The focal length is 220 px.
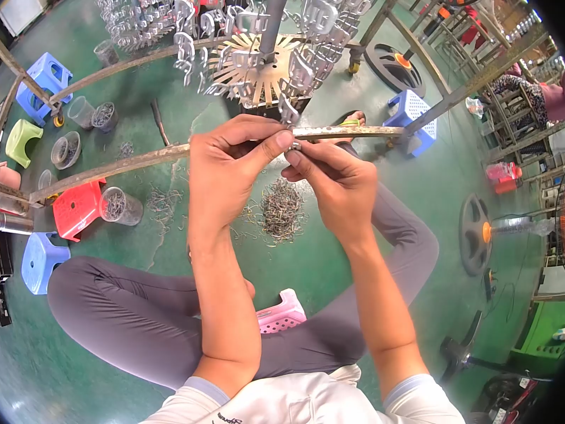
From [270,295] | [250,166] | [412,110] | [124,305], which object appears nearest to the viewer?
[250,166]

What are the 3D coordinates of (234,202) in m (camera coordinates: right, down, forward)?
(-0.044, -0.009, 0.197)

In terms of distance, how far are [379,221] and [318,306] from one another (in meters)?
0.35

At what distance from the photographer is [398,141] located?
0.79m

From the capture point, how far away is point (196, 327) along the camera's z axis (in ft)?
1.02

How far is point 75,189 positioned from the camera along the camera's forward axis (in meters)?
0.49

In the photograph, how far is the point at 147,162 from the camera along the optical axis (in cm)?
51.4

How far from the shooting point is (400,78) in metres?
0.97

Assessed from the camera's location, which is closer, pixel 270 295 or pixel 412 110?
pixel 270 295

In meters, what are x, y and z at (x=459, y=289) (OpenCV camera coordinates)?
(0.999, 0.428, 0.848)

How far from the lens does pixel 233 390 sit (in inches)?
8.87

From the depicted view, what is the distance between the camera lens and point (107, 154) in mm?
616

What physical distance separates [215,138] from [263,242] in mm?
525

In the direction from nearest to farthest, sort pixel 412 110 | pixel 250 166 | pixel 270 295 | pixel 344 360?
pixel 250 166
pixel 344 360
pixel 270 295
pixel 412 110

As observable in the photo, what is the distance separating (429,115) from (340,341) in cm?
72.8

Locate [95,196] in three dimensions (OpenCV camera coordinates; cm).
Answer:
(-60.3, -5.0, 51.0)

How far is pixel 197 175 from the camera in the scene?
0.629ft

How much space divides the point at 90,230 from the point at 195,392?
2.416 ft

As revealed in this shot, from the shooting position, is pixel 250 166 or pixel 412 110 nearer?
pixel 250 166

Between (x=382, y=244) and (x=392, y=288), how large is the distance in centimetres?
35.2

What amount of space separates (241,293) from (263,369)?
22.8 centimetres

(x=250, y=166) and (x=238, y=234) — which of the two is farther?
(x=238, y=234)

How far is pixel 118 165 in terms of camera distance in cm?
48.2
